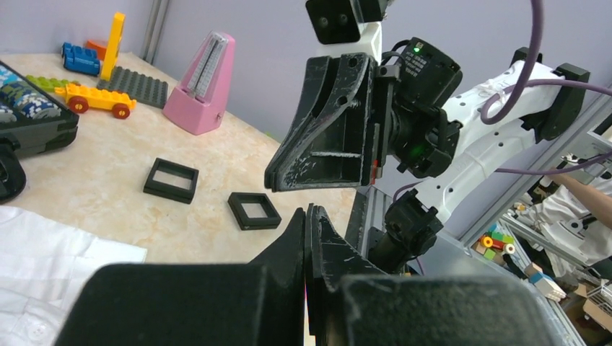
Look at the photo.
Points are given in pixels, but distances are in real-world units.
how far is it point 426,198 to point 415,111 about 23.8 cm
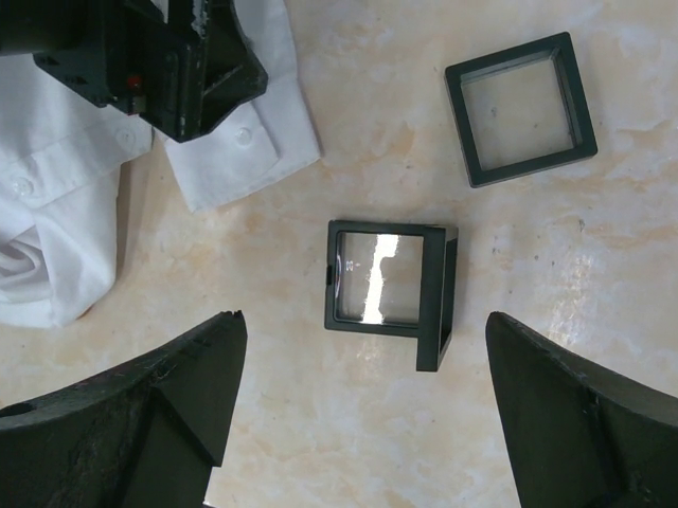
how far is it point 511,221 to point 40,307 about 32.6 cm
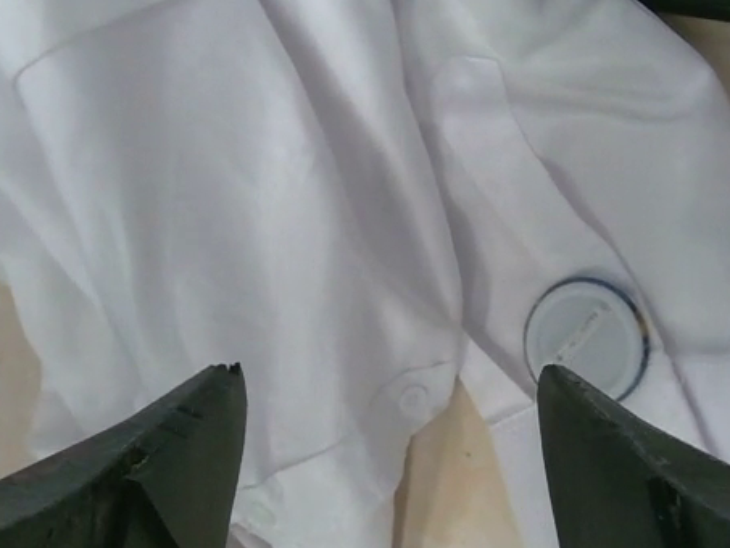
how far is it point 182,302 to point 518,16 about 13.7 cm
